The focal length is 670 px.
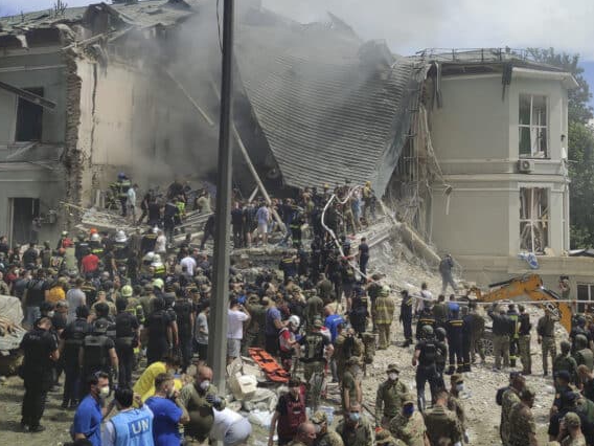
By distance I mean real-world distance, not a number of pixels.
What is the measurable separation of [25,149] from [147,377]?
17840 millimetres

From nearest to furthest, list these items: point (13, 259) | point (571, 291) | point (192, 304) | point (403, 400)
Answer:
point (403, 400) < point (192, 304) < point (13, 259) < point (571, 291)

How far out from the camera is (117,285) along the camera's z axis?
14.3m

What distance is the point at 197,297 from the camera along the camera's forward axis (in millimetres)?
12601

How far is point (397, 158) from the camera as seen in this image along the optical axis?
23.8 metres

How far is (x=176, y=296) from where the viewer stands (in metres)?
12.2

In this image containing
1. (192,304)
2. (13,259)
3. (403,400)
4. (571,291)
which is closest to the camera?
(403,400)

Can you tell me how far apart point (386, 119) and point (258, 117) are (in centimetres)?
462

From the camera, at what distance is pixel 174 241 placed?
19.4 m

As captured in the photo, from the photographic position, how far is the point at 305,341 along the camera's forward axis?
10187 mm

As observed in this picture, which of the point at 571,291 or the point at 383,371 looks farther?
the point at 571,291

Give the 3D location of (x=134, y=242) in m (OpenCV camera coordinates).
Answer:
(-4.15, 0.48, 17.97)

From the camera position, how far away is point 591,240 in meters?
39.5

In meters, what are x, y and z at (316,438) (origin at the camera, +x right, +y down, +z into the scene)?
(0.19, 2.00, 6.35)

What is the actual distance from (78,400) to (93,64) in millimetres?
15682

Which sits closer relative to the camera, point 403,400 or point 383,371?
point 403,400

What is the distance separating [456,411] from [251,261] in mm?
10806

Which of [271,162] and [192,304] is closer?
[192,304]

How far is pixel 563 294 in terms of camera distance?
17.8 m

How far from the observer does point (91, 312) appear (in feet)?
39.8

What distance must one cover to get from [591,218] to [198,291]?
33143mm

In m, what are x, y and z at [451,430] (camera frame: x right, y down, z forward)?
(1.65, 2.21, 7.07)

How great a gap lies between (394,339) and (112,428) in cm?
1007
